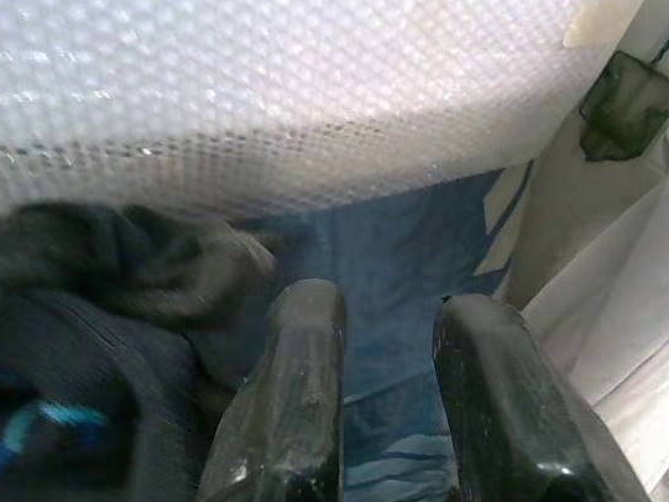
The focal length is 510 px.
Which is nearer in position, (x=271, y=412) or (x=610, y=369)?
(x=271, y=412)

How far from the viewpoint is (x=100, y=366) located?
10.8cm

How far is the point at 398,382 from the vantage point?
0.484 meters

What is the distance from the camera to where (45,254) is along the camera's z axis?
0.400 feet

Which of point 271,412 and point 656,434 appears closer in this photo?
point 271,412

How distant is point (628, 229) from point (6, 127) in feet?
1.491

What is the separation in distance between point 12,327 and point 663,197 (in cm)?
43.3

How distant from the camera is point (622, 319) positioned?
0.416 m

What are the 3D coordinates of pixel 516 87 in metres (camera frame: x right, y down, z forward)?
(0.125, -0.113, 0.341)

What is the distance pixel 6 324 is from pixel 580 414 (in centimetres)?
11.2

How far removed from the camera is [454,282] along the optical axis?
0.480m

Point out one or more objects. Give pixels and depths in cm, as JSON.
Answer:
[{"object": "blue bag", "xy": [393, 270], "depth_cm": 41.2}]

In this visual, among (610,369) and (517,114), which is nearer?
(517,114)

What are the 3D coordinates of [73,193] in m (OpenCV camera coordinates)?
(-0.128, -0.028, 0.247)

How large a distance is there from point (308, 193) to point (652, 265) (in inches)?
11.33

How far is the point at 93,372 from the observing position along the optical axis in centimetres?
10.8

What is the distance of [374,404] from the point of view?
47.7 centimetres

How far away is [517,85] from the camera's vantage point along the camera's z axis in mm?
341
